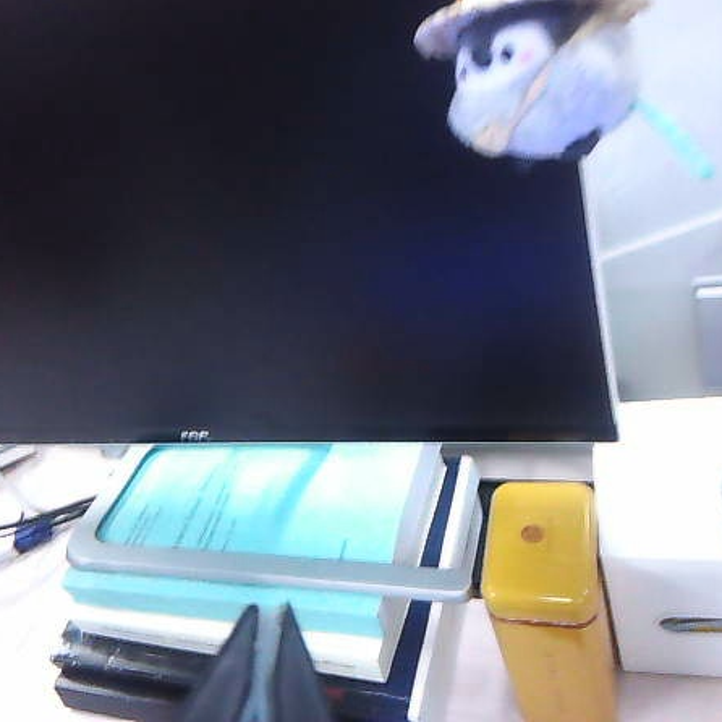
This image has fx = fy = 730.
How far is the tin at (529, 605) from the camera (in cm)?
38.0
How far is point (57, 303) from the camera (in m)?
0.447
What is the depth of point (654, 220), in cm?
55.7
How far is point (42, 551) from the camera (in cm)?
73.6
